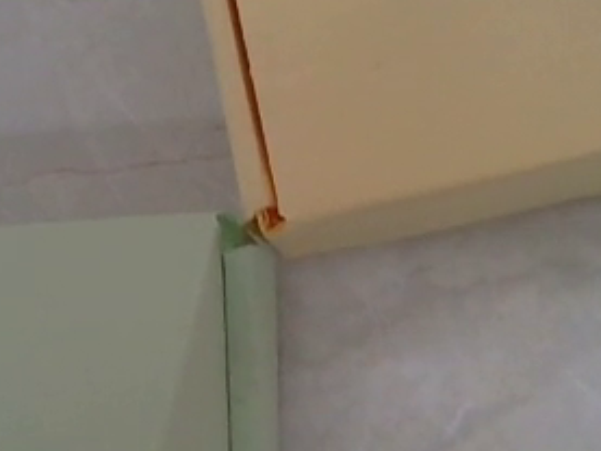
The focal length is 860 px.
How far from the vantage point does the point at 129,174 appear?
21.1cm

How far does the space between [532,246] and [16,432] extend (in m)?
0.124

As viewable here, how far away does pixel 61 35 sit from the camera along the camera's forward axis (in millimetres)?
217

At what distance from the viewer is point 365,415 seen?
0.198 metres

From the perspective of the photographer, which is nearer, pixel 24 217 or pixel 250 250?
pixel 250 250

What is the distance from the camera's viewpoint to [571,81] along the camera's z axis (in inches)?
6.31

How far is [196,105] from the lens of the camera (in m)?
0.211

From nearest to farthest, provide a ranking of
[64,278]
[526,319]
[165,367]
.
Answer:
[165,367], [64,278], [526,319]

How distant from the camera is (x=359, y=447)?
197mm

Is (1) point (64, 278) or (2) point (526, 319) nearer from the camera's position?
(1) point (64, 278)

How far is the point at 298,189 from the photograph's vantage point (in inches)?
6.36

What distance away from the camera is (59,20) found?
0.714 feet

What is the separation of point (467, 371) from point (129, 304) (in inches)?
3.34

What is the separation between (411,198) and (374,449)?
0.066 meters

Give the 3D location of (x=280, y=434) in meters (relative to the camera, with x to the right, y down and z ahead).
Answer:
(-0.004, 0.049, 0.199)

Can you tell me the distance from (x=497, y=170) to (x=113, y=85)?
10.1cm

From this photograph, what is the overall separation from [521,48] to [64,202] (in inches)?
4.40

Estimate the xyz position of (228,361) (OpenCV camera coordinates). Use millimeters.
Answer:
(-14, 27, 166)

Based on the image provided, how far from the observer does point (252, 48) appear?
166 mm

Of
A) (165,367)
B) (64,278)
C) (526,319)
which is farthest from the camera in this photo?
(526,319)

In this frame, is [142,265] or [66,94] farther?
[66,94]

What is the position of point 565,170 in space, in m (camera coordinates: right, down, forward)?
(0.046, -0.009, 0.162)

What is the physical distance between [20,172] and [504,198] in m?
0.117
